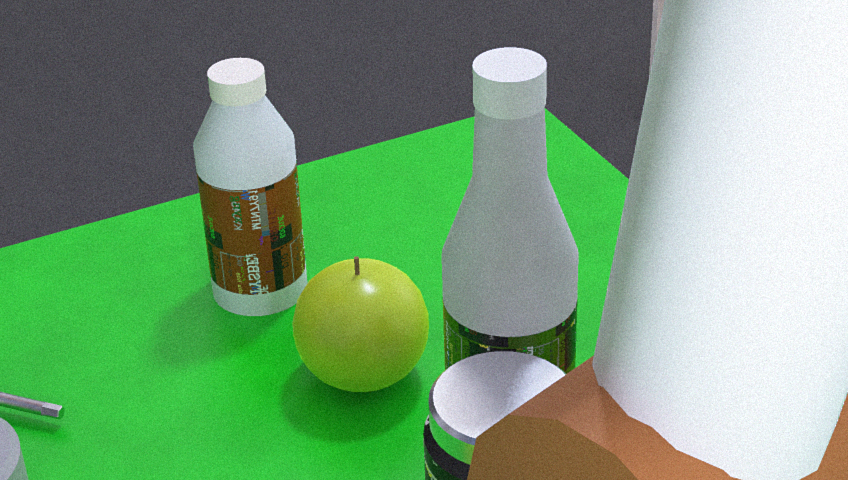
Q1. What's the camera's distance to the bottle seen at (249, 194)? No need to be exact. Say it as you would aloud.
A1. eighty-three centimetres

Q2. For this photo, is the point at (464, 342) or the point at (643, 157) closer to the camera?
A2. the point at (643, 157)

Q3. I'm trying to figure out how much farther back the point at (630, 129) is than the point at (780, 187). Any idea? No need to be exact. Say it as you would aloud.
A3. two hundred twenty-nine centimetres

